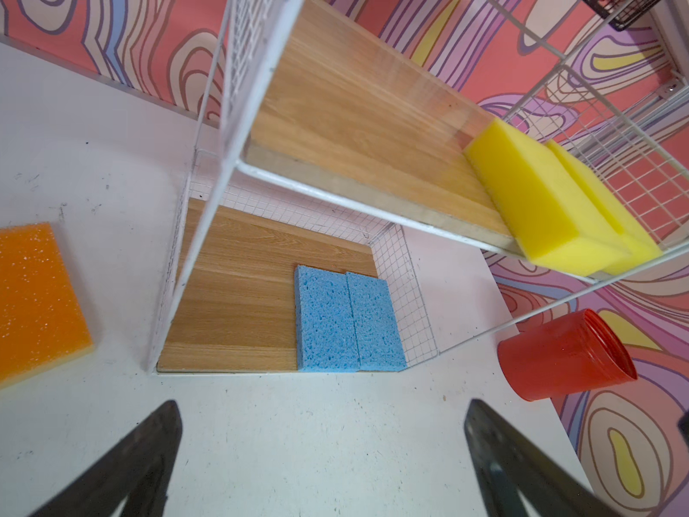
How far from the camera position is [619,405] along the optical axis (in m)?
0.575

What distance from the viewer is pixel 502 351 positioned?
574mm

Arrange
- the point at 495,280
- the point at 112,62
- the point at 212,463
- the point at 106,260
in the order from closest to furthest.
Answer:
the point at 212,463
the point at 106,260
the point at 112,62
the point at 495,280

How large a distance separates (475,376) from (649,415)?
315mm

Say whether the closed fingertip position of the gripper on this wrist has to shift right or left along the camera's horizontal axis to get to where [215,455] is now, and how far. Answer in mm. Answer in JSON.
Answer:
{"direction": "left", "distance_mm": 105}

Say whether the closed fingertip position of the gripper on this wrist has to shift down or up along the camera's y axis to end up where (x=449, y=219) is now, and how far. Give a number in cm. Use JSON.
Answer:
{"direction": "up", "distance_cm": 6.7}

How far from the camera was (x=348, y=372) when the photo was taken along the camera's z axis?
366 millimetres

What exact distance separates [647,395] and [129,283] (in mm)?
812

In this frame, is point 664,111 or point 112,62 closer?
point 112,62

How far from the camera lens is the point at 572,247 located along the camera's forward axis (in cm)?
15.5

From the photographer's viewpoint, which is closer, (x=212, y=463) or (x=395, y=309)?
(x=212, y=463)

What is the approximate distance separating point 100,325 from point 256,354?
0.459 ft

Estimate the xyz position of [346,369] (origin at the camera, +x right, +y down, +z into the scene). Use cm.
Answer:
(0.1, 11.9, 33.6)

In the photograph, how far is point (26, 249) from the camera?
0.217 metres

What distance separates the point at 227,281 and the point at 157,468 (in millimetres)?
248

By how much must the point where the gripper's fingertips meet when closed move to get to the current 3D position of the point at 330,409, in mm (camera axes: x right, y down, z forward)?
(-8, 109, 234)

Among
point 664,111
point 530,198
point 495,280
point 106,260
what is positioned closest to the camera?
point 530,198

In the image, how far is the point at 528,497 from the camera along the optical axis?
0.234ft

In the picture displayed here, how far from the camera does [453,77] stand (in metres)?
0.509

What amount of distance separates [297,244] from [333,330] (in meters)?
0.125

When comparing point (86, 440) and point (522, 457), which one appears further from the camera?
point (86, 440)

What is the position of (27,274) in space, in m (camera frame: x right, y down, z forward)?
(-0.252, 0.012, 0.210)

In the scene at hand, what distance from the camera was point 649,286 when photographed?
1.874ft

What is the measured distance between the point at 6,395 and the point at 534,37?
51.5 centimetres

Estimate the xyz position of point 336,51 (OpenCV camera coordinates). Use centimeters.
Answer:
(-0.5, -11.7, 17.3)

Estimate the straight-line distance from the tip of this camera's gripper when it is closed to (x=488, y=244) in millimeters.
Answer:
128

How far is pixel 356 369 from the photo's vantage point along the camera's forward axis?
0.348 metres
